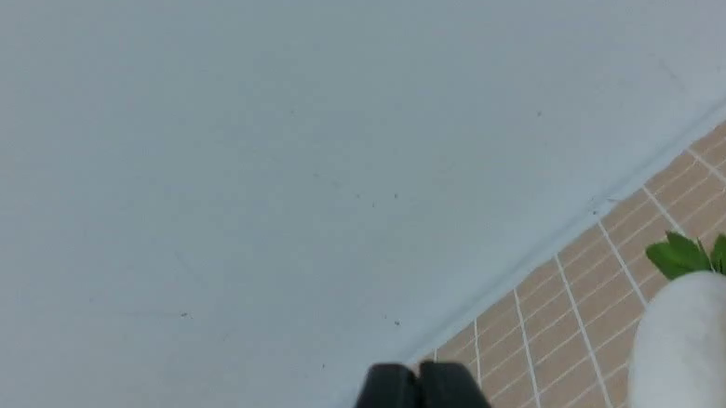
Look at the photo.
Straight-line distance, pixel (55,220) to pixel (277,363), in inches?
9.7 inches

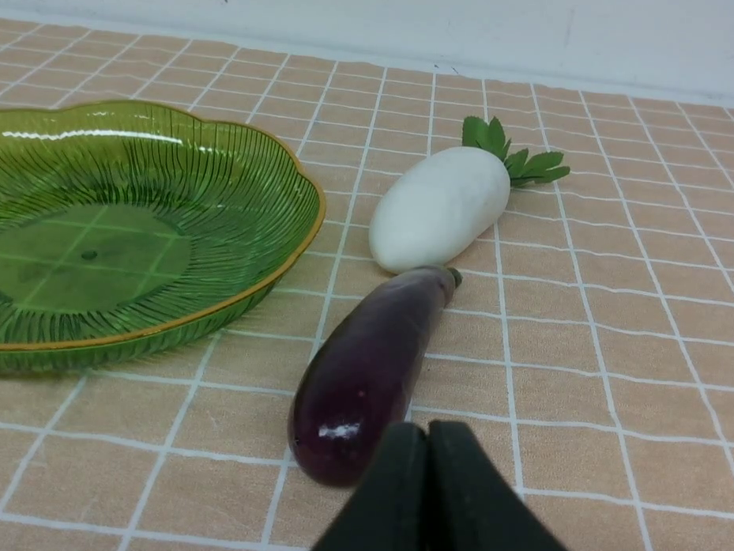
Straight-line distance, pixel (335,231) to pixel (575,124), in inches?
11.9 inches

